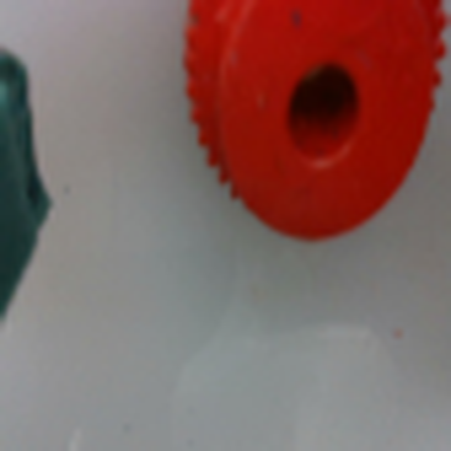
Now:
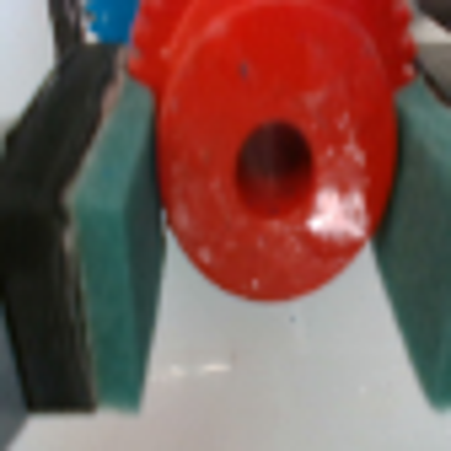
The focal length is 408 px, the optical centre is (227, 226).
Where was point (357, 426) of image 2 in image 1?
out of view
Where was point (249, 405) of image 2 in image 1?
out of view
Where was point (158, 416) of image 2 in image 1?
out of view
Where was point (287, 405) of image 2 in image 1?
out of view
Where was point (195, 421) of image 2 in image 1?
out of view
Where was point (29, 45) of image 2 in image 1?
out of view
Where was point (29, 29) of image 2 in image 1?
out of view
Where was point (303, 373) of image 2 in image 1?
out of view
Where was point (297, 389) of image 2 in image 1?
out of view
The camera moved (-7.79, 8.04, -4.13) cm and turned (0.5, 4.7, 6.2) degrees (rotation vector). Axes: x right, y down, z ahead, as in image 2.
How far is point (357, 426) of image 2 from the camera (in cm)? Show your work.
Same point in image 1: out of view, so can't triangulate
Estimated depth ≈ 41.7 cm
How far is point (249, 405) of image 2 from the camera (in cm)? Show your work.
Same point in image 1: out of view, so can't triangulate
Estimated depth ≈ 39.2 cm
